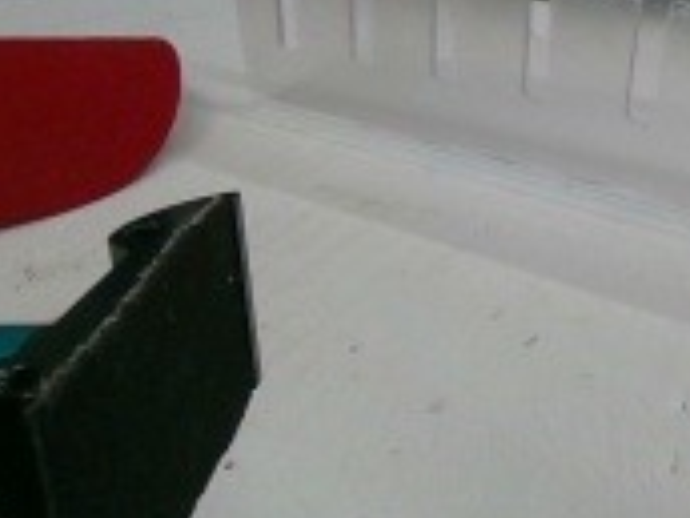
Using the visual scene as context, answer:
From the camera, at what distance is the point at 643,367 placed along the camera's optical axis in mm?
203

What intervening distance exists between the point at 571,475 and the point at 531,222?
10.8 cm

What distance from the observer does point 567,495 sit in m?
0.173

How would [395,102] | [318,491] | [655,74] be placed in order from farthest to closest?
[395,102]
[655,74]
[318,491]

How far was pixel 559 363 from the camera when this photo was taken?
0.208 meters

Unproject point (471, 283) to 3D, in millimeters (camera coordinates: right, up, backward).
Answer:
(36, -7, -243)

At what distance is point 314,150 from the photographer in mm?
335

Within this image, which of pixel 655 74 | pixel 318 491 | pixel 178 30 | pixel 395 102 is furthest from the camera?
pixel 178 30

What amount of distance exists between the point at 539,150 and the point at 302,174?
85 mm

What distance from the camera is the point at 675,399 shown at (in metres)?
0.191

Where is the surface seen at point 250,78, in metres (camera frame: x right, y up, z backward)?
(-0.039, 0.079, -0.391)

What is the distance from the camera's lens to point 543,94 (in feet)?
0.918

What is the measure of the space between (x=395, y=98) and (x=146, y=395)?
266mm

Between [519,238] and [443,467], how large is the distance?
0.315ft

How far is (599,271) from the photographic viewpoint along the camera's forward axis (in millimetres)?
240

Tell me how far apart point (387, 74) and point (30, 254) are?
0.135 meters

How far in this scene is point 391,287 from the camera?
0.247 meters

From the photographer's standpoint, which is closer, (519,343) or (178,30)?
(519,343)

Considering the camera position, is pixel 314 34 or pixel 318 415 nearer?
pixel 318 415

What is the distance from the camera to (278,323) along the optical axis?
239 millimetres

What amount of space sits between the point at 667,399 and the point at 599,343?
2.6cm

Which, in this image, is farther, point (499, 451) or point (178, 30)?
point (178, 30)

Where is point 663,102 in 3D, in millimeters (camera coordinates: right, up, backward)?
(96, 47, -249)
